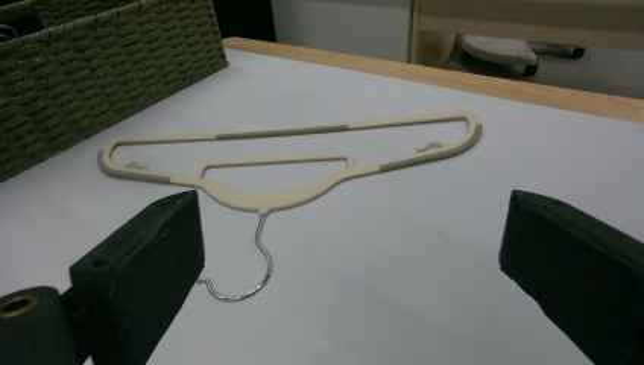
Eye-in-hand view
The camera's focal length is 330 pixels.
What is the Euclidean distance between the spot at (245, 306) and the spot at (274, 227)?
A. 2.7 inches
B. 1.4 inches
A. 2.7 inches
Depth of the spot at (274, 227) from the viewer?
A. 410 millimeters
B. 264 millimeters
B. 264 millimeters
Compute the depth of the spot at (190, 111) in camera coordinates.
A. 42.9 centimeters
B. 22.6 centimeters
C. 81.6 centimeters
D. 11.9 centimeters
A. 42.9 centimeters
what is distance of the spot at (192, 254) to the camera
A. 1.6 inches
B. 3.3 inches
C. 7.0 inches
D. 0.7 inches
B. 3.3 inches
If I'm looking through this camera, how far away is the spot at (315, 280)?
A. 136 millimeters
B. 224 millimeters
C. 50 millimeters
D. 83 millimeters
B. 224 millimeters
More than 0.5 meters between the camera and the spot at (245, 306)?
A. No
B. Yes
A. No
